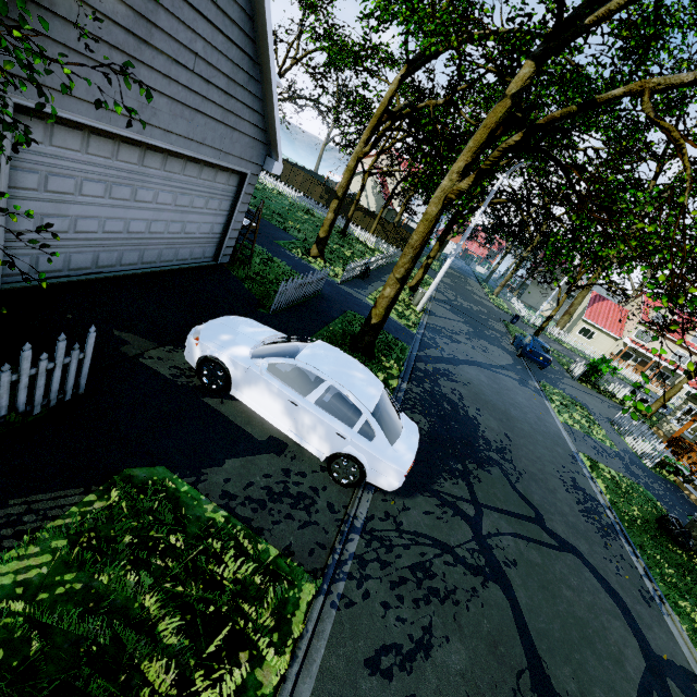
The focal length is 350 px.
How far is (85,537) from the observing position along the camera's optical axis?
11.6ft

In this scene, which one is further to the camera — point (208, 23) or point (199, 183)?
point (199, 183)

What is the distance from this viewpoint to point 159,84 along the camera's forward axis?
17.7ft

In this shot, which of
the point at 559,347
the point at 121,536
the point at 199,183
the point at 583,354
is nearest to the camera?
the point at 121,536

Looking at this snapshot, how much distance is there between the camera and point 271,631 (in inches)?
146

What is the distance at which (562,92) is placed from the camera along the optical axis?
9.23m

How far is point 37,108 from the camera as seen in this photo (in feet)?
5.99

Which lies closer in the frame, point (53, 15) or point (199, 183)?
point (53, 15)

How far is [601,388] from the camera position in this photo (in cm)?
2530

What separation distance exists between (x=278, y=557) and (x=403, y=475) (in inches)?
87.2

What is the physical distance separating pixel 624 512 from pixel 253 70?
1467 centimetres

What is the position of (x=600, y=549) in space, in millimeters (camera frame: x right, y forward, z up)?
(5833, 8062, -4649)

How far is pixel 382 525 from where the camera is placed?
18.5 feet

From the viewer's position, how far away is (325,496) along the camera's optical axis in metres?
5.54

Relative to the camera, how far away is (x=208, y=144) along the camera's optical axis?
22.6ft

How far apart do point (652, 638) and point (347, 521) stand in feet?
20.7

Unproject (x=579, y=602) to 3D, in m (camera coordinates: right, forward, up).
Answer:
(4.17, 6.27, -4.58)

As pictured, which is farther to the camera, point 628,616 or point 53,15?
point 628,616

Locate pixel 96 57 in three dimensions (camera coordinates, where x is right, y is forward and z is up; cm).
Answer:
(-323, 446, 373)

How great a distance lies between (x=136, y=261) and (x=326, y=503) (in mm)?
6006

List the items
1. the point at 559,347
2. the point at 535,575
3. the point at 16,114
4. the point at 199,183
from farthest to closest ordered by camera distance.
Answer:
the point at 559,347 → the point at 199,183 → the point at 535,575 → the point at 16,114

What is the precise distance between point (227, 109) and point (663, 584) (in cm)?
1414

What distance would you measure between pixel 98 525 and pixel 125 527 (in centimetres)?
30
